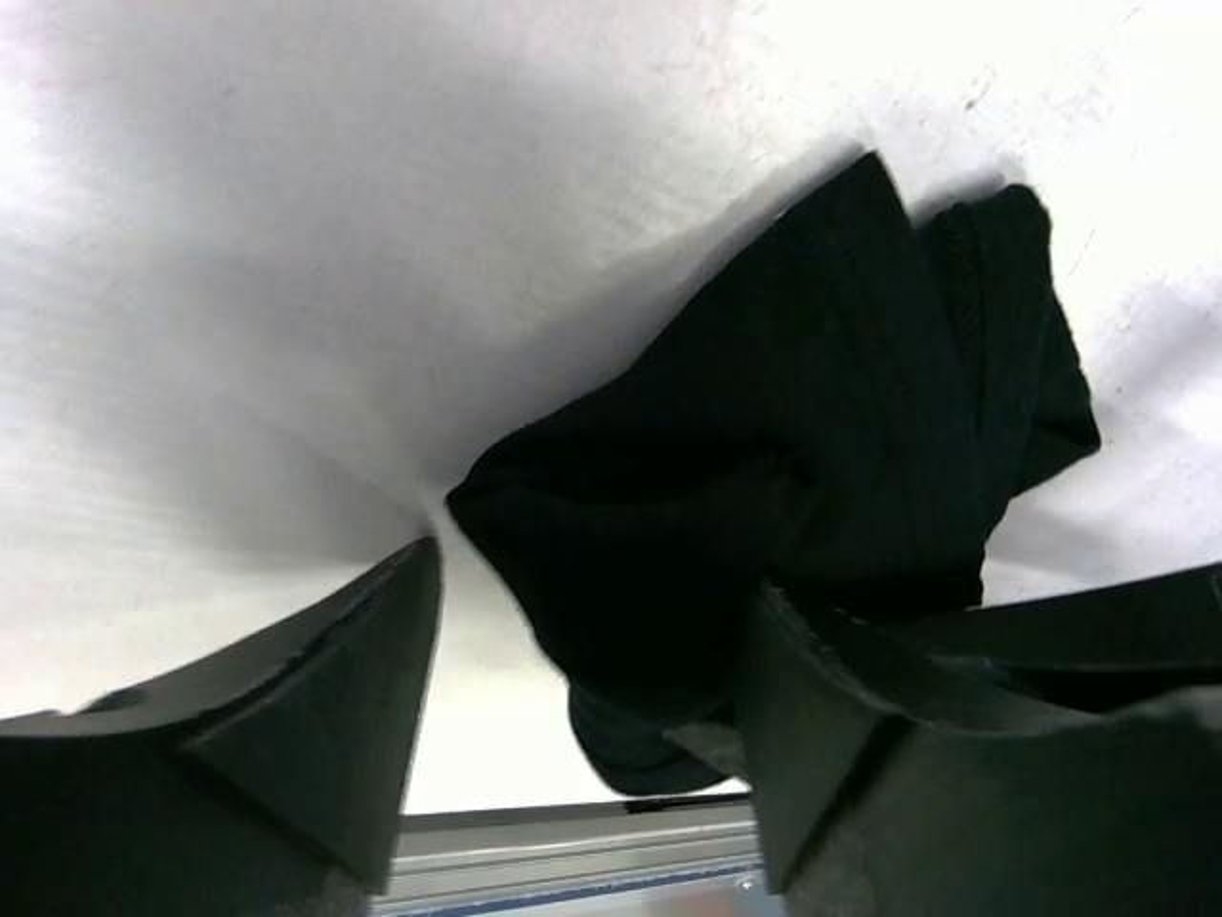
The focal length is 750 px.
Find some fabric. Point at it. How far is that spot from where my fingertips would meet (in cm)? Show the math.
Where the fingertips would meet: at (581, 553), depth ≈ 14.9 cm
Fabric: at (829, 430), depth ≈ 13.3 cm
Ahead = object depth - fingertip depth = 13.3 - 14.9 = -1.6 cm
Right of the fingertips ≈ 4.4 cm
Down from the fingertips ≈ -2.4 cm
Total distance = sqrt(ahead^2 + right^2 + down^2) = sqrt((-1.6)^2 + 4.4^2 + (-2.4)^2) = 5.3 cm
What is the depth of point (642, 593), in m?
0.129
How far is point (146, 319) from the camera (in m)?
0.102
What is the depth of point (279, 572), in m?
0.144
